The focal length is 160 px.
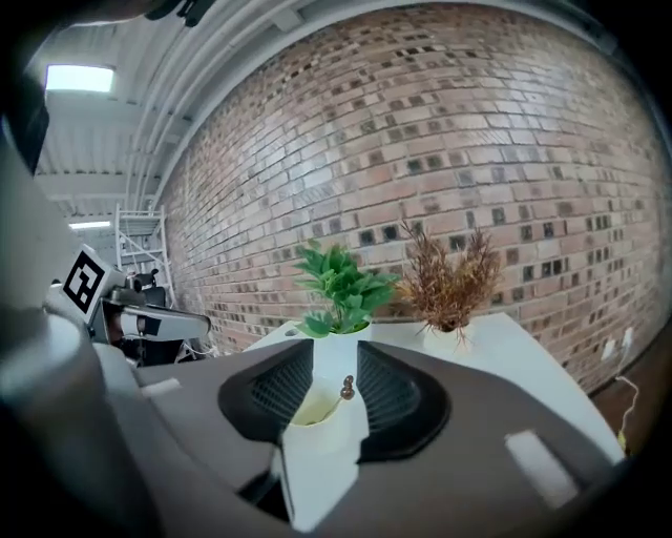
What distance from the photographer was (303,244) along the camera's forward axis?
22.73 inches

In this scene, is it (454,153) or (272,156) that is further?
(272,156)

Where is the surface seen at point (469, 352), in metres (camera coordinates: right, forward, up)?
(0.282, 0.254, -0.190)

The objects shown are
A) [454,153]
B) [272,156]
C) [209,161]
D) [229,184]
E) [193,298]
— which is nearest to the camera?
[454,153]

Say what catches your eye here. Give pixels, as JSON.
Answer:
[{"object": "cup", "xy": [312, 417]}]

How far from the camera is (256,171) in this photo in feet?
2.06

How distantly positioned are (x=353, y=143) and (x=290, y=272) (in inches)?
20.67

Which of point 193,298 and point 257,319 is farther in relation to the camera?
point 193,298

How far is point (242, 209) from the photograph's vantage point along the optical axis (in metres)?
0.69

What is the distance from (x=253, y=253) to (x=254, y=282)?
0.14 meters

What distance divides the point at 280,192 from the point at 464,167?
641 millimetres

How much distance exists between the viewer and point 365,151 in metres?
0.44

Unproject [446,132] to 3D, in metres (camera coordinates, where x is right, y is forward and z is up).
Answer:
(0.327, 0.338, 0.391)

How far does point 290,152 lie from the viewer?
548 mm

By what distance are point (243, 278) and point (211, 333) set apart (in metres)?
0.81

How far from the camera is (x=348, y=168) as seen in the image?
474 millimetres

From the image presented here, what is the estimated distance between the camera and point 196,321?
0.481ft

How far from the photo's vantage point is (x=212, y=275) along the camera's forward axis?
2.928ft
